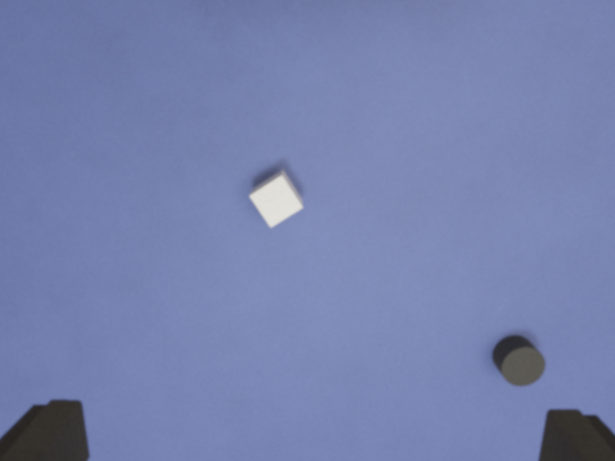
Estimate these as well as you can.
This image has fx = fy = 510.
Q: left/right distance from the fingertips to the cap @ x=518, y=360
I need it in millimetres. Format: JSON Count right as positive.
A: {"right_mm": 174}
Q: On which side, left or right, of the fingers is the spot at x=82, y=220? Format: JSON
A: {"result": "left"}
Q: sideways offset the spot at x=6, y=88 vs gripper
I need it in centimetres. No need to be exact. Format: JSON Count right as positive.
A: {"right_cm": -24}
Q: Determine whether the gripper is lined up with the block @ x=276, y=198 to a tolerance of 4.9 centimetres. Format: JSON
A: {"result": true}
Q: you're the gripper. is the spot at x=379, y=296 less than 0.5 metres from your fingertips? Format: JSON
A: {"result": true}
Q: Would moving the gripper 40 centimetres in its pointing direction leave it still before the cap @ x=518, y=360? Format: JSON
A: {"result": false}
